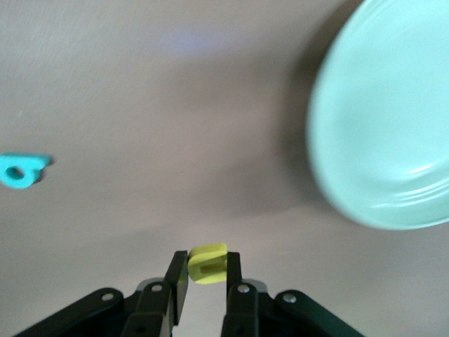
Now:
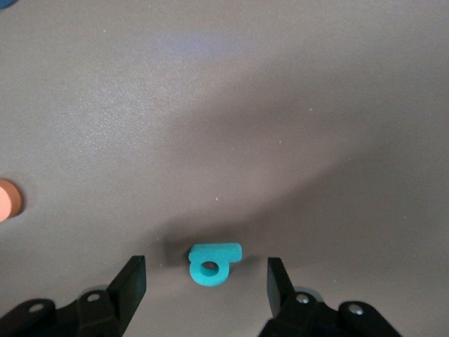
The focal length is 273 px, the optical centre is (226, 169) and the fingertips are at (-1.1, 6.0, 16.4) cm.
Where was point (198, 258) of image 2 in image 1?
[4, 162]
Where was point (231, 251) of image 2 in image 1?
[35, 160]
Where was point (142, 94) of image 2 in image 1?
out of view
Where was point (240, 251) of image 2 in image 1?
[44, 162]
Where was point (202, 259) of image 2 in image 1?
[7, 164]
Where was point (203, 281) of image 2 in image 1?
[10, 183]
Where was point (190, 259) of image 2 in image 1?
out of view
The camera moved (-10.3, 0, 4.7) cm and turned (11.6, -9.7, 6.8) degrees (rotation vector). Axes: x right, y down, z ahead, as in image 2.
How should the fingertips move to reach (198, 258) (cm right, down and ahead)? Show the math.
Same point in image 1: (4, 162)
Lens distortion: small
Without the rotation = (4, 162) rotated by (-11.6, 9.7, -6.8) degrees = (72, 237)
Parallax in x = 72 − 198 = -126 px
Pixels from centre = 72 − 226 = -154 px
Depth = (focal length × move right − pixels from centre × move ahead) ÷ parallax = (273 × (-10.3) − (-154) × 4.7) ÷ (-126) = (-2811.9 − (-723.8)) ÷ (-126) = -2088.1 ÷ (-126) = 16.6 cm
Right of the camera = (x − centre x) × depth ÷ focal length = (198 − 226) × 16.6 ÷ 273 = -1.7 cm
Down from the camera = (y − centre y) × depth ÷ focal length = (258 − 169) × 16.6 ÷ 273 = 5.4 cm
From the fingertips = (right, down, depth) − fingertips = (-1.7, 5.4, 16.6) − (-1.1, 6.0, 16.4) = (-0.6, -0.6, 0.2) cm
Between the fingers? yes
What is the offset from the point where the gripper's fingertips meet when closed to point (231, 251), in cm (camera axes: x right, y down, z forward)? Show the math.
Same point in image 1: (35, 160)
Lens distortion: small
Without the rotation = (35, 160) rotated by (-11.6, 9.7, -6.8) degrees = (97, 232)
Parallax in x = 97 − 231 = -134 px
Pixels from centre = 97 − 226 = -129 px
Depth = (focal length × move right − pixels from centre × move ahead) ÷ parallax = (273 × (-10.3) − (-129) × 4.7) ÷ (-134) = (-2811.9 − (-606.3)) ÷ (-134) = -2205.6 ÷ (-134) = 16.5 cm
Right of the camera = (x − centre x) × depth ÷ focal length = (231 − 226) × 16.5 ÷ 273 = 0.3 cm
Down from the camera = (y − centre y) × depth ÷ focal length = (251 − 169) × 16.5 ÷ 273 = 5.0 cm
From the fingertips = (right, down, depth) − fingertips = (0.3, 5.0, 16.5) − (-1.1, 6.0, 16.4) = (1.4, -1.0, 0.1) cm
Between the fingers? yes
